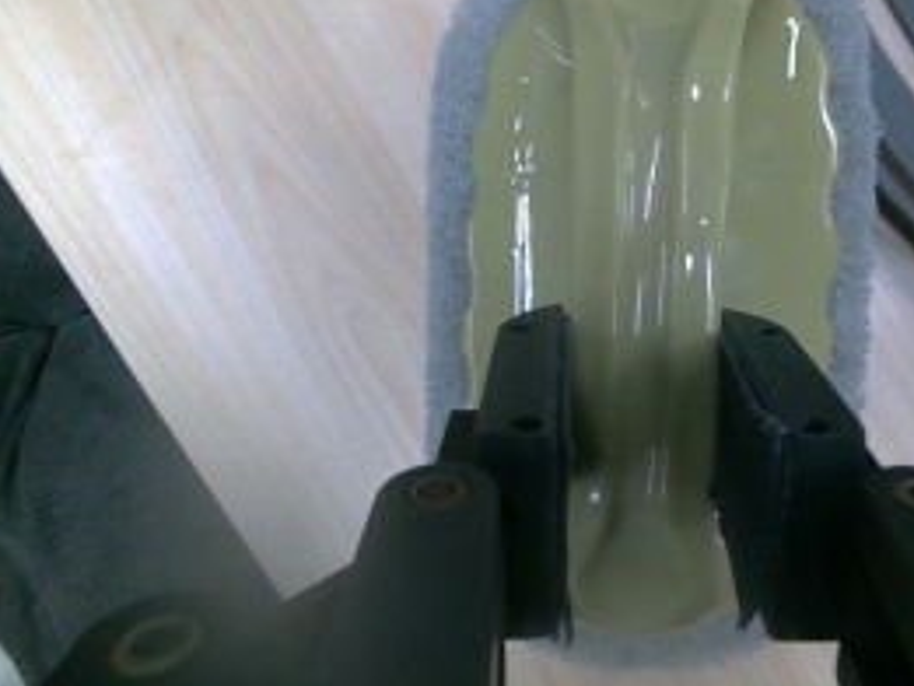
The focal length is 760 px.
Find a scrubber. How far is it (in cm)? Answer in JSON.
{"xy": [649, 197], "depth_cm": 9.3}
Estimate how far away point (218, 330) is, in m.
0.23
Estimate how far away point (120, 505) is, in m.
0.30
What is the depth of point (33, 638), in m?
0.29
